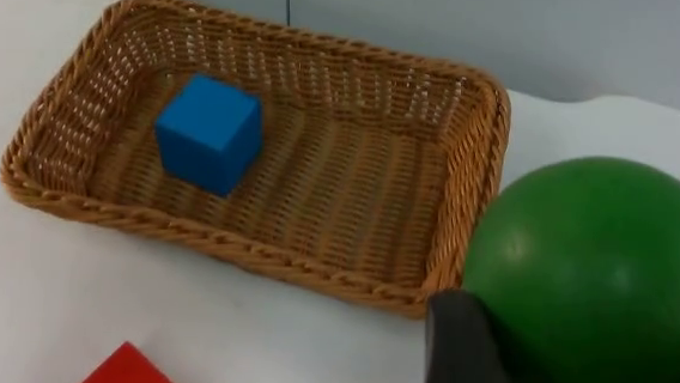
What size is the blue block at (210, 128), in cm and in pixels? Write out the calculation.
Physical span ~ 7.1 cm
Edge pixels: (187, 181), (230, 86)
Apparent span = sqrt((230 - 187)**2 + (181 - 86)**2) = 104 px
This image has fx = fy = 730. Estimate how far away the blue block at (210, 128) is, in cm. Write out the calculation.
Depth = focal length * physical span / apparent span = 730 * 7.1 / 104 = 49.8 cm
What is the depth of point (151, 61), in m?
0.556
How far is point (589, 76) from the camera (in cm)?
58.6
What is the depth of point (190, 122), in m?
0.463
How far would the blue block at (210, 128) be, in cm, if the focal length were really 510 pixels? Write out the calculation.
Depth = focal length * physical span / apparent span = 510 * 7.1 / 104 = 34.8 cm
